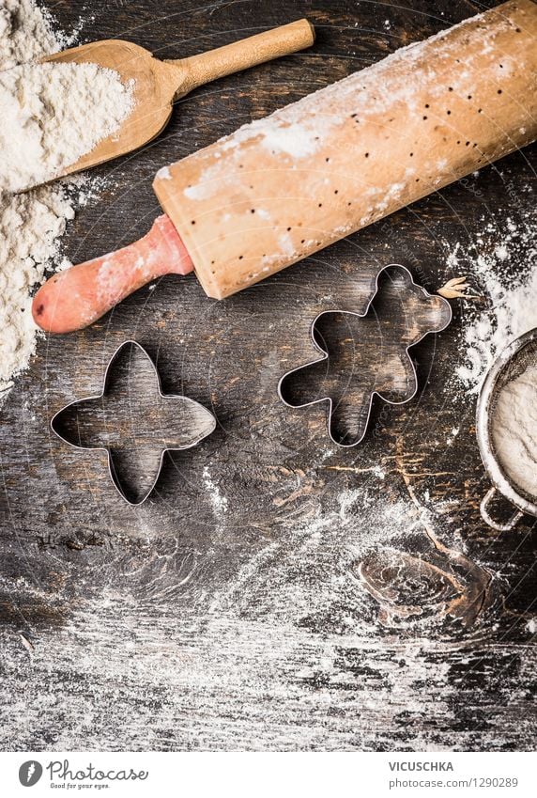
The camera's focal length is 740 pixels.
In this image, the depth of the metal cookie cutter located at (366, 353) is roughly 15 inches.
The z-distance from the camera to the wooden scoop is 14 inches.
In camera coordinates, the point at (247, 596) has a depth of 15 inches.
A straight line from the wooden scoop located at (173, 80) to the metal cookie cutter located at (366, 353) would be 6 inches long.
